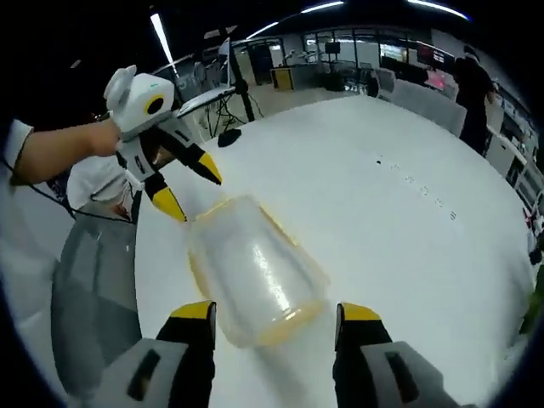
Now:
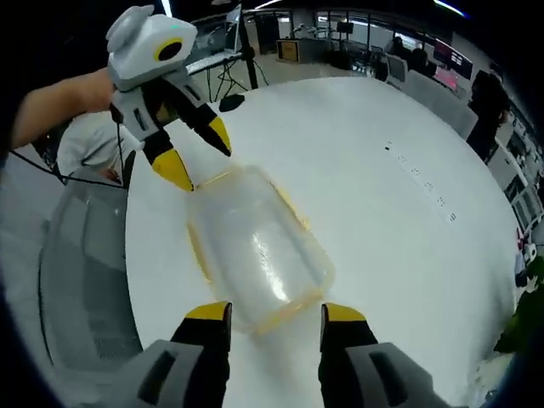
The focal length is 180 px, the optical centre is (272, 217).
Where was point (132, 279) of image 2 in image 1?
[140, 303]
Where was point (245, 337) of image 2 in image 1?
[246, 351]
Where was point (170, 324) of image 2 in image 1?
hidden
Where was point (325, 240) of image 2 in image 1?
[318, 255]
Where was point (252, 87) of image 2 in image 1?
[249, 119]
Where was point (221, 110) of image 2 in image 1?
[219, 145]
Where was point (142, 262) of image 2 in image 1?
[149, 288]
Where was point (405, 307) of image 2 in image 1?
[410, 309]
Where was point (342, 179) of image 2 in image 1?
[332, 195]
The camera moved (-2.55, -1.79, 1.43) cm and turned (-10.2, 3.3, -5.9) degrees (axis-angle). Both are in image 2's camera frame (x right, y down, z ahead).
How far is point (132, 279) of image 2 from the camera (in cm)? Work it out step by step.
Match in image 1: (140, 303)
Lens distortion: too large to triangulate
Depth by eye ≈ 23.0 cm
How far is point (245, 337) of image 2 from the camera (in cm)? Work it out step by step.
Match in image 1: (246, 351)
Lens distortion: too large to triangulate
Depth by eye ≈ 18.3 cm
